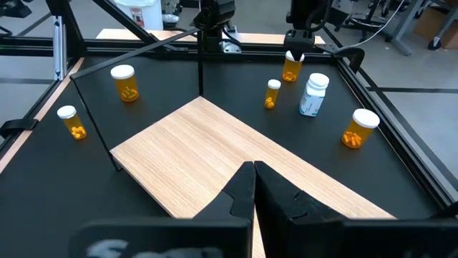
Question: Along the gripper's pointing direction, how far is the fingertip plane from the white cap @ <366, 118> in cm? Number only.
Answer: 30.2

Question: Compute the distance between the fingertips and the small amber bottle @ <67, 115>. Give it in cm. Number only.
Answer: 40.2

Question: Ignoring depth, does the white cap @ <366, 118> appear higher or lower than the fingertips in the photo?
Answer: higher

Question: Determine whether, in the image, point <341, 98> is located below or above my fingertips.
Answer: above

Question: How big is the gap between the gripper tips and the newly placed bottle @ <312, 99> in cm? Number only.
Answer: 41.1

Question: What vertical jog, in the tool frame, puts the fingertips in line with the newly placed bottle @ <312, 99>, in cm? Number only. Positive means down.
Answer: 5.3

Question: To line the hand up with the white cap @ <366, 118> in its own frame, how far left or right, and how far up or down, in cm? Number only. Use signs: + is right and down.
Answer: (23.5, 7.1)

